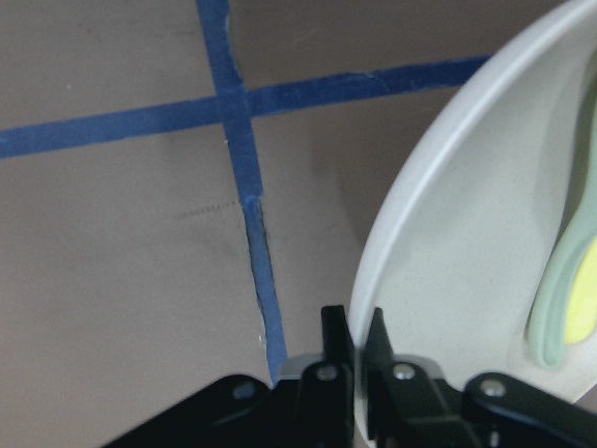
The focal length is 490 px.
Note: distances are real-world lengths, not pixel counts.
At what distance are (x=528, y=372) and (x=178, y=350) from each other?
0.166m

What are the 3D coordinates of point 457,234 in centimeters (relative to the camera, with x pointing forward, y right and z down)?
(16.7, 5.5, 0.4)

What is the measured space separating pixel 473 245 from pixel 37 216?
16.0 centimetres

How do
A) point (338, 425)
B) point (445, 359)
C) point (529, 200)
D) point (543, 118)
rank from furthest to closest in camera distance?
1. point (445, 359)
2. point (529, 200)
3. point (543, 118)
4. point (338, 425)

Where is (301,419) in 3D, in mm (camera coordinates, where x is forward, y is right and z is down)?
(88, 1, 35)

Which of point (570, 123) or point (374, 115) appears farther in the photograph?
point (374, 115)

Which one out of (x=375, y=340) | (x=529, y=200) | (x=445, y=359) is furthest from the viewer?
(x=445, y=359)

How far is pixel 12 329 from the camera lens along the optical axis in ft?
0.683

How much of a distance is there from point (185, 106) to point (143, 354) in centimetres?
12.0

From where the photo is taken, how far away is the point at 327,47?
0.163m

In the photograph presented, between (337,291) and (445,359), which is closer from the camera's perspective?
(445,359)

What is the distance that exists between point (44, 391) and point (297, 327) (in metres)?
0.120

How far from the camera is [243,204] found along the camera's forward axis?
19.1 cm

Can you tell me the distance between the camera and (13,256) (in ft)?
0.624

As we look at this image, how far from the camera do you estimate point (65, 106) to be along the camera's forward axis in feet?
0.534

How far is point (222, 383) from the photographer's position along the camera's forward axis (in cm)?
10.6

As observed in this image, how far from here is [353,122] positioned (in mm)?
179

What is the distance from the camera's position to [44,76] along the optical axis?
0.515 ft

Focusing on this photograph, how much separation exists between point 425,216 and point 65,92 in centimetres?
12.4

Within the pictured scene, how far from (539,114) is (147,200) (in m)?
0.140

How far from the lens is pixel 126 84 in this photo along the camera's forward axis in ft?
0.530

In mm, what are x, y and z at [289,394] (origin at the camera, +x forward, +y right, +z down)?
(104, -2, 36)

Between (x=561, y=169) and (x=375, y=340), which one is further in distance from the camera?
(x=561, y=169)
